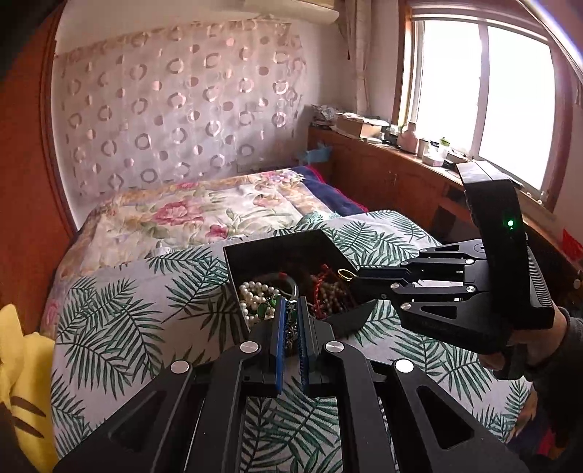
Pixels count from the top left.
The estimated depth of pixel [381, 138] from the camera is 157 centimeters.
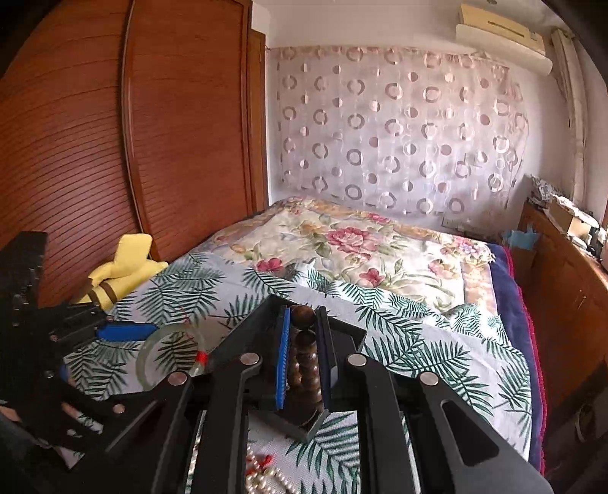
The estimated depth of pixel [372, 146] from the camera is 175 centimeters.
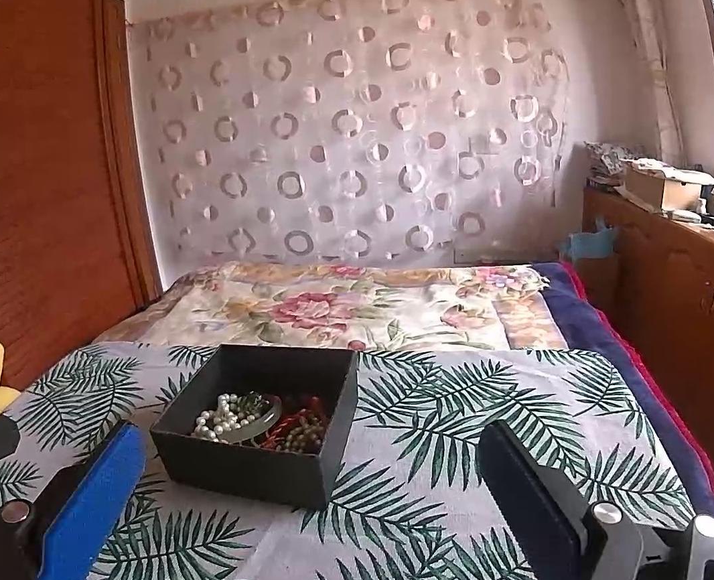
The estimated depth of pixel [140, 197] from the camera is 210 centimeters.
